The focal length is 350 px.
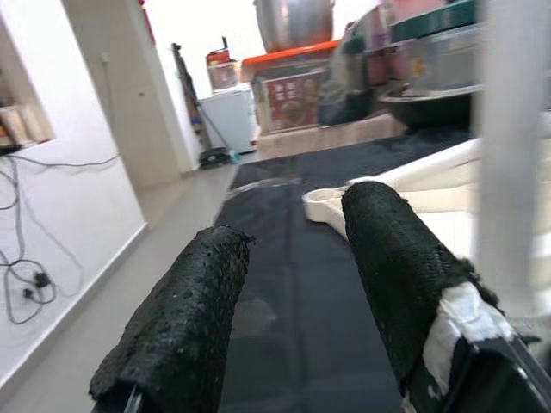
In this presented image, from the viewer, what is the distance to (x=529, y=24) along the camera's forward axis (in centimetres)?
16.7

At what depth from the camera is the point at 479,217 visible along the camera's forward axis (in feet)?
0.743

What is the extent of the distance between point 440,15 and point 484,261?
0.803 metres

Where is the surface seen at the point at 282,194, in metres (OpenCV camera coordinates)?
(0.027, -0.032, 0.708)

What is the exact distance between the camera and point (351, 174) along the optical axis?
2.403ft

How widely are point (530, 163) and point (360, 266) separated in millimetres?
166

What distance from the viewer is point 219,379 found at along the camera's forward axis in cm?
6.9

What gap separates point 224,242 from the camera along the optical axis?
0.086 m

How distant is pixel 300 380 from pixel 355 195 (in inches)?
9.74

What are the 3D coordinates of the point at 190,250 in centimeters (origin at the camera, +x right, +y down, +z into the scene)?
(-1.8, 0.9, 8.1)

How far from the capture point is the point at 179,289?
0.066 metres

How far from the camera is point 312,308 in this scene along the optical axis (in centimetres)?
37.9

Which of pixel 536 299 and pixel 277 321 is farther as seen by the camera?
pixel 277 321

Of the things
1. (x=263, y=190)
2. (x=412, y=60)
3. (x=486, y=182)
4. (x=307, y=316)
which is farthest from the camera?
(x=412, y=60)

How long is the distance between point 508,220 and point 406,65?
94.5 cm

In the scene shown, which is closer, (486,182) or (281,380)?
(486,182)

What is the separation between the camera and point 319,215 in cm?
55.6

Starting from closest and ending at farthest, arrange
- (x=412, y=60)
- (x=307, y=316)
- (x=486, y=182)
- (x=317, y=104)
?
(x=486, y=182) → (x=307, y=316) → (x=412, y=60) → (x=317, y=104)

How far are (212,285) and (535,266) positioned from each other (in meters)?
0.243

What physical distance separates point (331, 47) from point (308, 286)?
1013mm

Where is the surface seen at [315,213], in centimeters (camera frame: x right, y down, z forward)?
(7.4, 0.6, 56.1)

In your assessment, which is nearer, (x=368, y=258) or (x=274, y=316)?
(x=368, y=258)

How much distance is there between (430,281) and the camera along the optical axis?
6.3 cm
